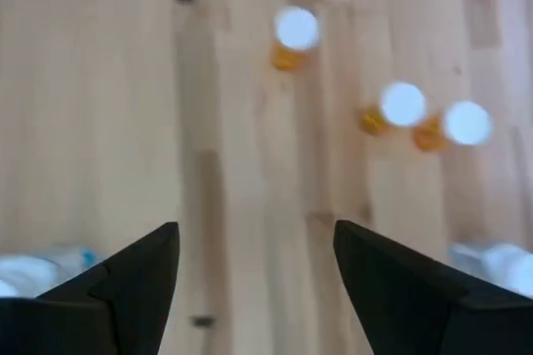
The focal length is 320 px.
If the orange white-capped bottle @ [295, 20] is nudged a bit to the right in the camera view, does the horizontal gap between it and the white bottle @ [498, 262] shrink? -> yes
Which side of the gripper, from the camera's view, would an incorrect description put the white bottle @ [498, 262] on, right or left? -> left
